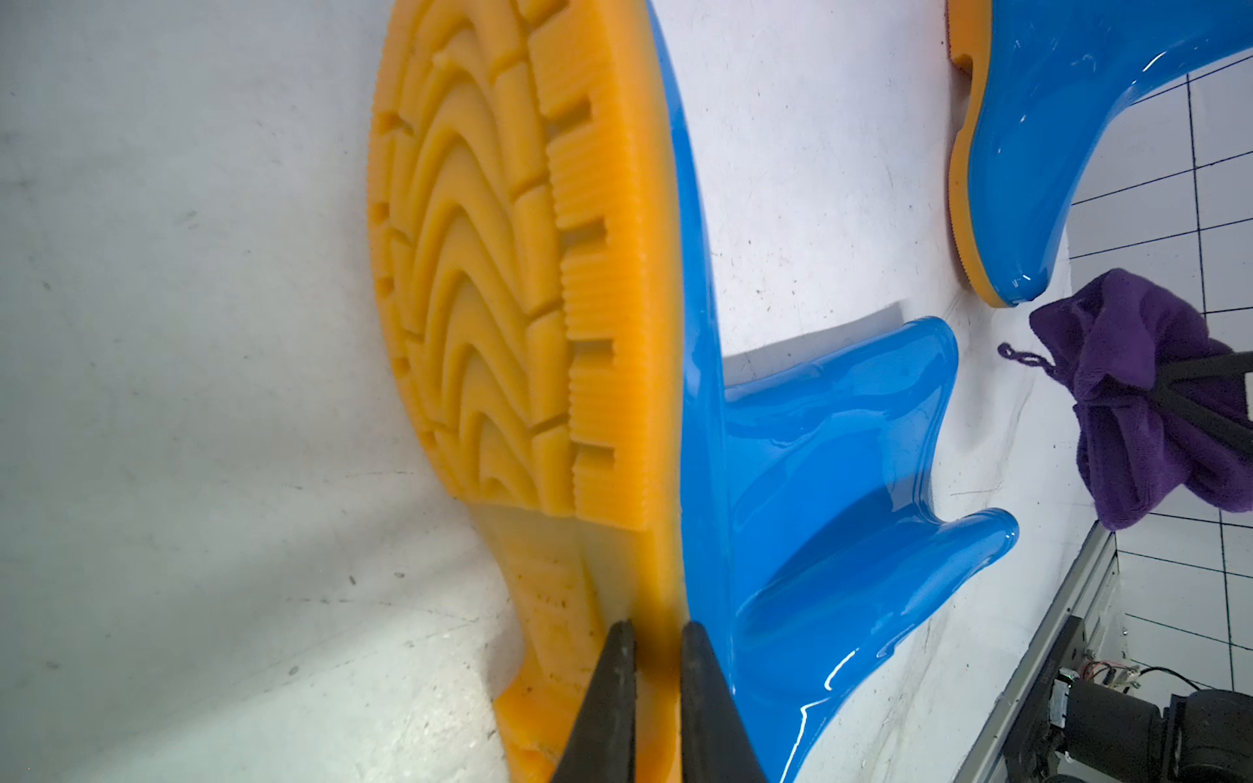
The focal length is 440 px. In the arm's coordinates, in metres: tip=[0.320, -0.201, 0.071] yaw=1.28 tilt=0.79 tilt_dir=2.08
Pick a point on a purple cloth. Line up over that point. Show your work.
Purple cloth: pixel (1124, 327)
Spot straight below the gripper: (641, 639)
Error right in the image ≈ 0.323 m
Error up in the image ≈ 0.095 m
Image right, in the arm's axes = (cos(yaw), sin(yaw)) = (cos(1.28), sin(1.28)) = (0.287, 0.958)
Image up, in the arm's axes = (-sin(yaw), cos(yaw)) = (-0.958, 0.287)
Move = error right · image right + error up · image up = 0.323 · (0.287, 0.958) + 0.095 · (-0.958, 0.287) = (0.002, 0.337) m
New position = tip + move = (0.320, -0.201) + (0.002, 0.337) = (0.322, 0.136) m
Distance to move = √(0.002² + 0.337²) = 0.337 m
Lined up before the move (within 0.02 m)? 0.337 ≥ 0.02, so no
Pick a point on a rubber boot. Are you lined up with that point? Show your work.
Rubber boot: pixel (1059, 61)
Spot straight below the gripper: (641, 639)
Error right in the image ≈ 0.308 m
Error up in the image ≈ 0.255 m
Image right, in the arm's axes = (cos(yaw), sin(yaw)) = (cos(1.28), sin(1.28)) = (0.287, 0.958)
Image up, in the arm's axes = (-sin(yaw), cos(yaw)) = (-0.958, 0.287)
Move = error right · image right + error up · image up = 0.308 · (0.287, 0.958) + 0.255 · (-0.958, 0.287) = (-0.156, 0.368) m
New position = tip + move = (0.320, -0.201) + (-0.156, 0.368) = (0.164, 0.167) m
Distance to move = √((-0.156)² + 0.368²) = 0.400 m
Lined up (within 0.02 m)? 0.400 ≥ 0.02, so no
